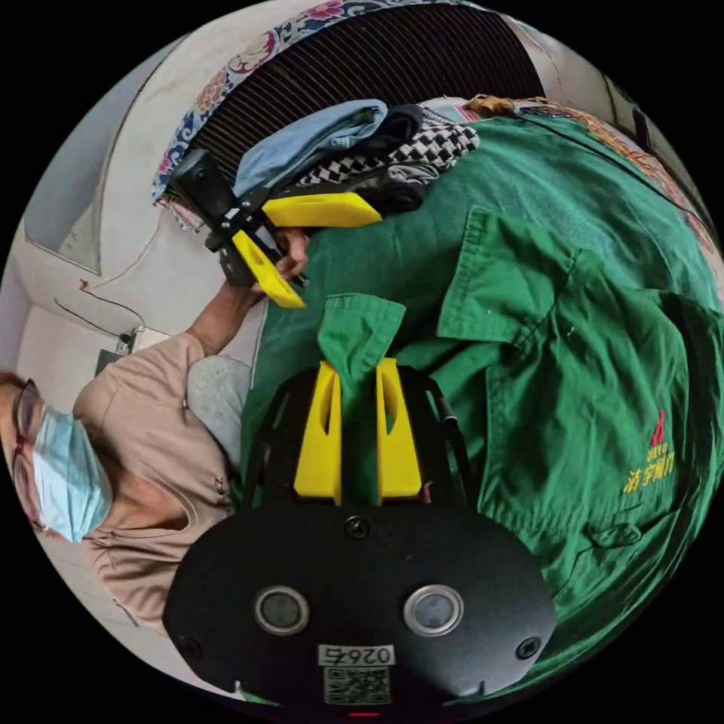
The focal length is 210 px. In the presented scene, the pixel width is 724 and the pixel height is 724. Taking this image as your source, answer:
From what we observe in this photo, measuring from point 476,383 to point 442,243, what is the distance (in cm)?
20.2

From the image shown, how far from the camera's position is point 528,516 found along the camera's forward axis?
0.376 feet

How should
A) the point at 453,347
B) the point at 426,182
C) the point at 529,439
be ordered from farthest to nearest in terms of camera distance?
1. the point at 426,182
2. the point at 453,347
3. the point at 529,439

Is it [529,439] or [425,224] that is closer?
[529,439]

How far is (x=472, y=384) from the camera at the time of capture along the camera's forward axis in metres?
0.17

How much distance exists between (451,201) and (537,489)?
1.264 feet

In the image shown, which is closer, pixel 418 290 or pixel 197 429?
pixel 418 290

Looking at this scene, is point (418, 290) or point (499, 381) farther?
point (418, 290)

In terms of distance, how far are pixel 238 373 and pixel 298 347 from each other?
161 mm

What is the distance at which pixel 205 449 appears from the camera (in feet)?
1.07

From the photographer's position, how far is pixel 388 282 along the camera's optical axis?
0.29 meters

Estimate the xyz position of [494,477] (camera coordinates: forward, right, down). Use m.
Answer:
(0.144, 0.108, 0.091)

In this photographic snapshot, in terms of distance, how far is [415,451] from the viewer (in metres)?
0.07

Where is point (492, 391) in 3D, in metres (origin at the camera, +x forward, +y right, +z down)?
(0.160, 0.109, 0.019)

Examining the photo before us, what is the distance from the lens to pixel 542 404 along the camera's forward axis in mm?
134

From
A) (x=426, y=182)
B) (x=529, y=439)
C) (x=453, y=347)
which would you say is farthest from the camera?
(x=426, y=182)

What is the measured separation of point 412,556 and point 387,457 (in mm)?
35

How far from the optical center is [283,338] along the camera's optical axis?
1.274 ft

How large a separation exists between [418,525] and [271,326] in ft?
1.50

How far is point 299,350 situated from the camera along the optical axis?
13.85 inches

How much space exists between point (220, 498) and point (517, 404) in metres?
0.49

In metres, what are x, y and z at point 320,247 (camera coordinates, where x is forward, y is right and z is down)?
(0.403, -0.093, -0.255)

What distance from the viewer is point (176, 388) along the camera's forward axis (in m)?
0.32
